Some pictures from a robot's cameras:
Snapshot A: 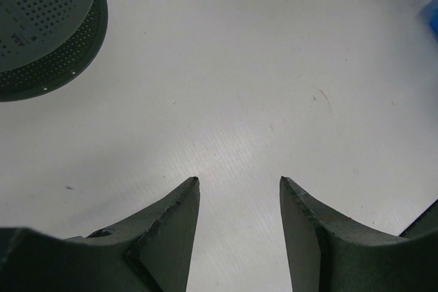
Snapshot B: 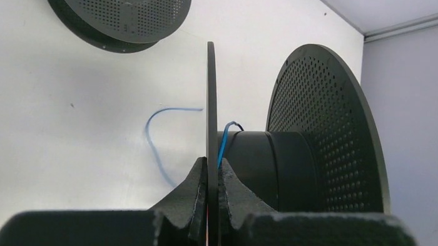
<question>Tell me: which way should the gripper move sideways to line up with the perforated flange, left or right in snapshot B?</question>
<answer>right</answer>
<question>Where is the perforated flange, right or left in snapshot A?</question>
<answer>left</answer>
